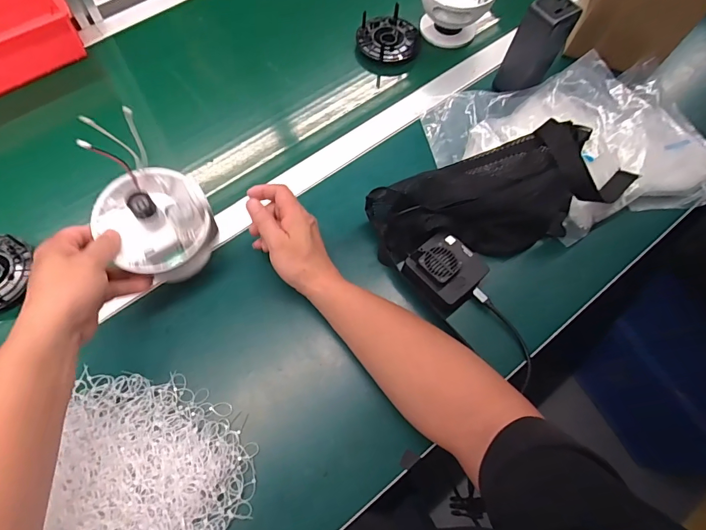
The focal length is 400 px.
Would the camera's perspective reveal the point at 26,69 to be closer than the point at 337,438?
No

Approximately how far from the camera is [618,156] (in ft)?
1.722

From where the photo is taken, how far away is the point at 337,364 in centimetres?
45.1

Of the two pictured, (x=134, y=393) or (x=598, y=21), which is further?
(x=598, y=21)

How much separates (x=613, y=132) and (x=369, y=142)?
1.016 feet

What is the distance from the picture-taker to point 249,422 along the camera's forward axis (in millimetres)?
421

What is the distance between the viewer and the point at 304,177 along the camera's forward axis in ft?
1.822

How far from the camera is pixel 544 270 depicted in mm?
519

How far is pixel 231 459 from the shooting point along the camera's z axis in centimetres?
39.9

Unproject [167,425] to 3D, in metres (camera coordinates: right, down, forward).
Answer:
(-0.195, 0.170, 0.401)

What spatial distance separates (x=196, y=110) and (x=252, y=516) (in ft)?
1.865

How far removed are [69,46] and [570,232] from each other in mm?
759

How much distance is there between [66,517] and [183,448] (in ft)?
0.367

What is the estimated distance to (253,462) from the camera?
0.404 meters

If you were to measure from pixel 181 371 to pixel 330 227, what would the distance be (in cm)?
25.8

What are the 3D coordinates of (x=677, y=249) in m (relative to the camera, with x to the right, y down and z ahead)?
(0.507, -0.022, 0.661)

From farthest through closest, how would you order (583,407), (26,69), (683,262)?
(583,407) → (683,262) → (26,69)

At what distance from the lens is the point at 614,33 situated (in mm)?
577

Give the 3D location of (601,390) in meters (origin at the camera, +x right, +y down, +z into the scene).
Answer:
(0.634, 0.323, 1.047)

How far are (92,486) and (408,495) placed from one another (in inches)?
14.90

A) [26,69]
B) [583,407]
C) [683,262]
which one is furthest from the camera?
[583,407]

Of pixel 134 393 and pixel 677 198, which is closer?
pixel 134 393

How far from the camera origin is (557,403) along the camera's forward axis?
1.193 meters
